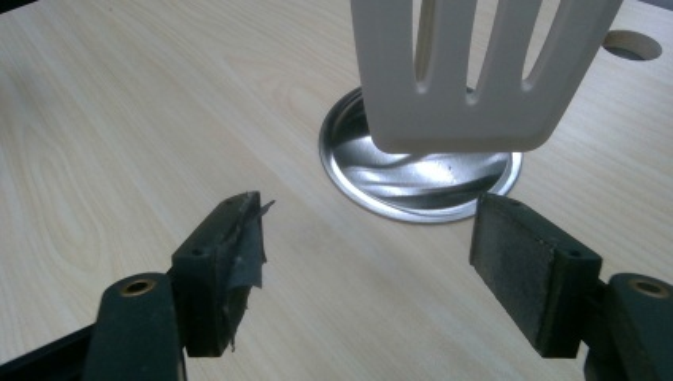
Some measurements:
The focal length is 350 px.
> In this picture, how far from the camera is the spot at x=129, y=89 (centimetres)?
31.7 cm
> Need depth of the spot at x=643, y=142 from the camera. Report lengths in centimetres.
24.9 cm
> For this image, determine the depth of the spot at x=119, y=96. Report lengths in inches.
12.3 in
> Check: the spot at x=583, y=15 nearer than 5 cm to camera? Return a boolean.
false
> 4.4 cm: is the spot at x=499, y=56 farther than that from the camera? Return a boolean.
true
